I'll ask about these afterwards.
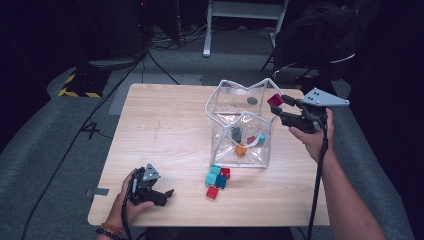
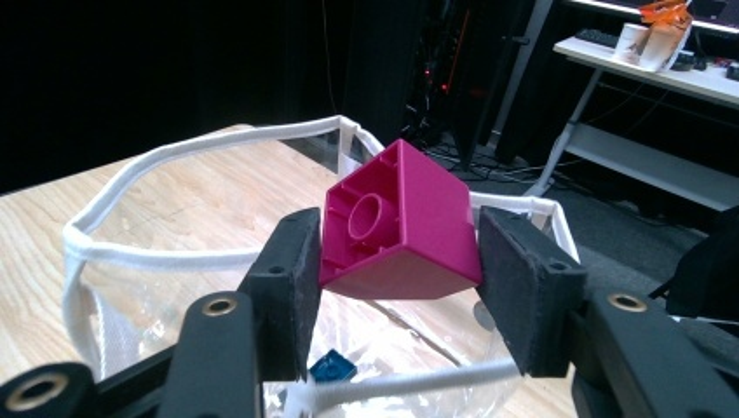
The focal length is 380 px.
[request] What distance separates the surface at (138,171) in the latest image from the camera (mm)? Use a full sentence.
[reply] From the lens, the surface at (138,171) in the latest image is about 225 mm away.
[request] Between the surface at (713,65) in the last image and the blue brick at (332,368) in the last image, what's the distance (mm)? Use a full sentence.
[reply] The actual distance between the surface at (713,65) in the last image and the blue brick at (332,368) in the last image is close to 1728 mm.
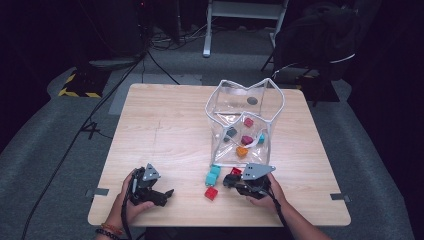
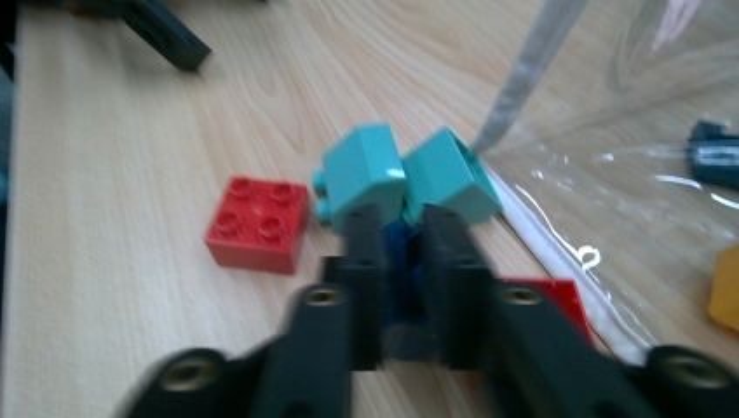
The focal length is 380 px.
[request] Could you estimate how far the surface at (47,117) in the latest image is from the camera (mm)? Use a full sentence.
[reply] The surface at (47,117) in the latest image appears at a camera distance of 194 mm.
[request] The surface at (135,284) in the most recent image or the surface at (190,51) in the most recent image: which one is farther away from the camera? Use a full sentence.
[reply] Comparing the surface at (190,51) in the most recent image and the surface at (135,284) in the most recent image, the more distant object is the surface at (190,51) in the most recent image.
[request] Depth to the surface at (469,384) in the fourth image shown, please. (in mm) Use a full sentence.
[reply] The surface at (469,384) in the fourth image shown sits 125 mm from the camera.
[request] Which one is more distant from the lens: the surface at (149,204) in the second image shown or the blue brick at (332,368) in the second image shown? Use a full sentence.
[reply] Looking at the surface at (149,204) in the second image shown and the blue brick at (332,368) in the second image shown, the one further back is the surface at (149,204) in the second image shown.
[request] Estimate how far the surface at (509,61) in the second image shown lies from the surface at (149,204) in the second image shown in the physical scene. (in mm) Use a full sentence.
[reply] In the real scene, the surface at (149,204) in the second image shown and the surface at (509,61) in the second image shown are separated by 1840 mm, point to point.
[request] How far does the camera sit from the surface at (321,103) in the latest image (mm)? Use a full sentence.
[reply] From the lens, the surface at (321,103) in the latest image is about 211 mm away.
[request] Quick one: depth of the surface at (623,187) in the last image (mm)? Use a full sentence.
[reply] The depth at the surface at (623,187) in the last image is 184 mm.
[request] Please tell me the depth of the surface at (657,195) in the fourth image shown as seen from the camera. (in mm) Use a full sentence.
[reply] Relative to the camera, the surface at (657,195) in the fourth image shown sits at a depth of 182 mm.
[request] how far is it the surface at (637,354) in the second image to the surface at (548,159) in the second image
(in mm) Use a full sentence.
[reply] As the crow flies, the surface at (637,354) in the second image to the surface at (548,159) in the second image is 2125 mm.
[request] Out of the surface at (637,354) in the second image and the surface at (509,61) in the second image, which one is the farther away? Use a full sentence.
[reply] Of the two, the surface at (637,354) in the second image and the surface at (509,61) in the second image, the farther is the surface at (509,61) in the second image.
